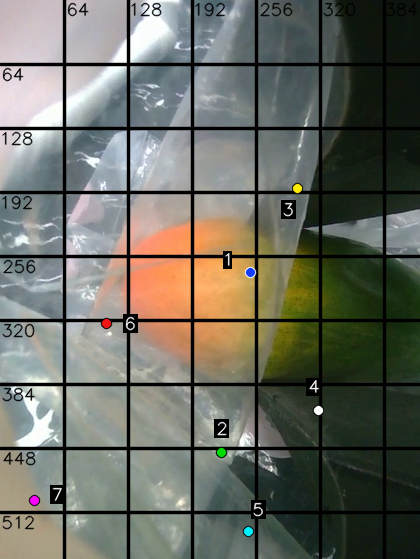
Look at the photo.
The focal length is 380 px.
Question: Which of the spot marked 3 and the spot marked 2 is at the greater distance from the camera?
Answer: the spot marked 2

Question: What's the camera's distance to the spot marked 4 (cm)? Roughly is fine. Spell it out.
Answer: nine centimetres

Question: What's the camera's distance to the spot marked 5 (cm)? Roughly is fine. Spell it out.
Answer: eleven centimetres

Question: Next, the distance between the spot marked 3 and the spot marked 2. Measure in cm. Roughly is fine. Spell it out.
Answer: nine centimetres

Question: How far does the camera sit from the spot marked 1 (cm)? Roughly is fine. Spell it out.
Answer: eleven centimetres

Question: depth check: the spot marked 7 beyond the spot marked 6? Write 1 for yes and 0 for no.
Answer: 0

